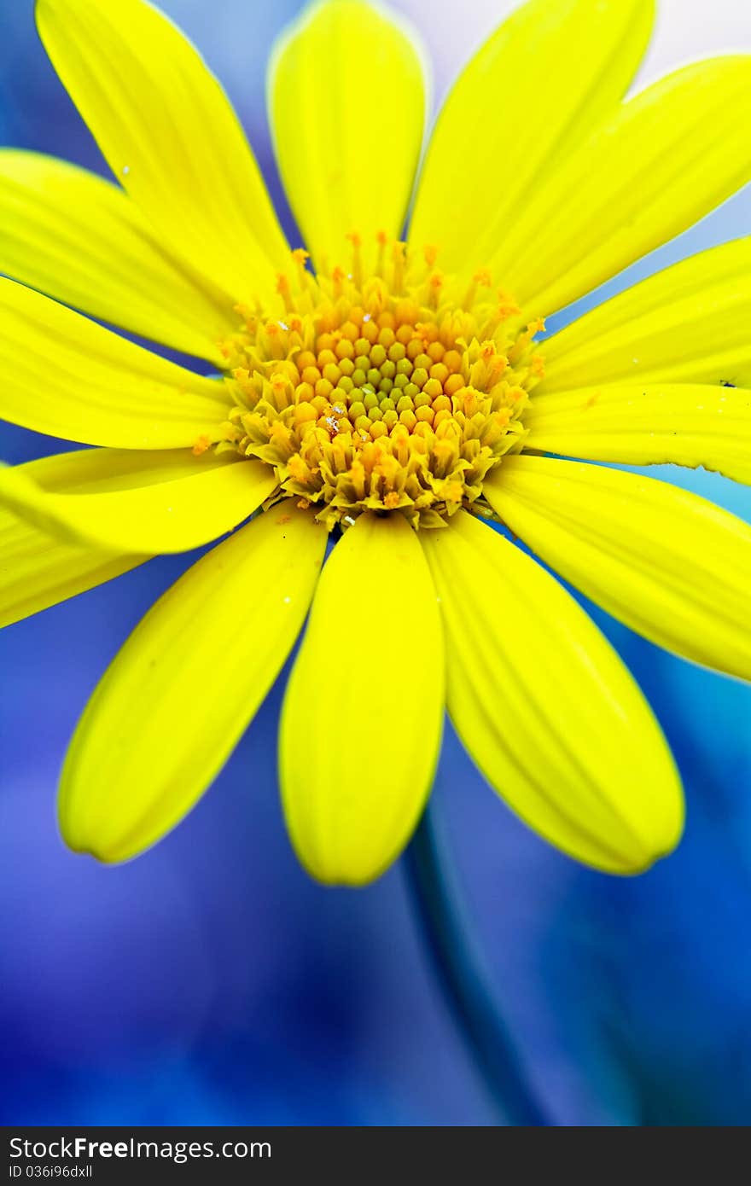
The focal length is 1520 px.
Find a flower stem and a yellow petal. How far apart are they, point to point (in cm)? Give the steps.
Flower stem: pixel (467, 975), depth ≈ 9.0 cm
Yellow petal: pixel (364, 707), depth ≈ 7.3 cm
Offset in the image plane ≈ 1.8 cm
Depth offset = 9.0 − 7.3 = 1.7 cm
Straight-line distance = √(offset in the image plane² + depth offset²) = √(1.8² + 1.7²) = 2.5 cm
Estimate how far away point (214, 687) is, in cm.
7.5
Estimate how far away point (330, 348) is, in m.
0.090
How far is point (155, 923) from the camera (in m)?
0.099
